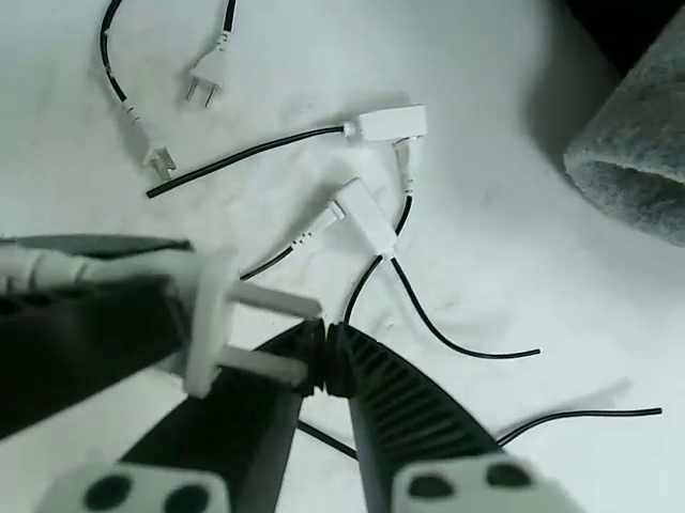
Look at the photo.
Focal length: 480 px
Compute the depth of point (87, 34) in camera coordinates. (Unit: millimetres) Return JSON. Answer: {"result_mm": 317}
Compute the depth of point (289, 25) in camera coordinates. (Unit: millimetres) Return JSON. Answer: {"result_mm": 345}
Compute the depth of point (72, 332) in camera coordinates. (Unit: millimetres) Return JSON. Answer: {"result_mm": 71}
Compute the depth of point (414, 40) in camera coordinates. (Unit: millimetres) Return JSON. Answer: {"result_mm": 356}
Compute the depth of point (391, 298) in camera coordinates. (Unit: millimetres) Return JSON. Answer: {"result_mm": 327}
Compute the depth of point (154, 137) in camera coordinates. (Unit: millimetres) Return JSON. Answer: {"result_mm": 313}
